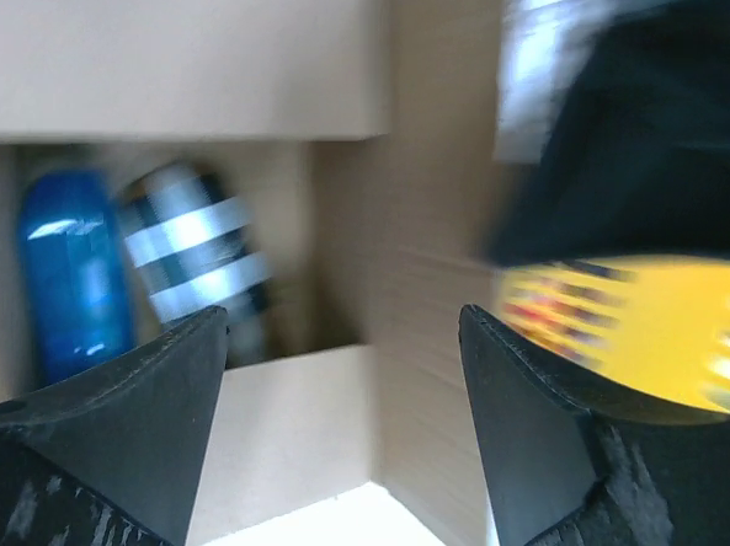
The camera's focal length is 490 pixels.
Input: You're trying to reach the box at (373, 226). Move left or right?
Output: right
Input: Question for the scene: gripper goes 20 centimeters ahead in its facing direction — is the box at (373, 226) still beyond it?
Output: No.
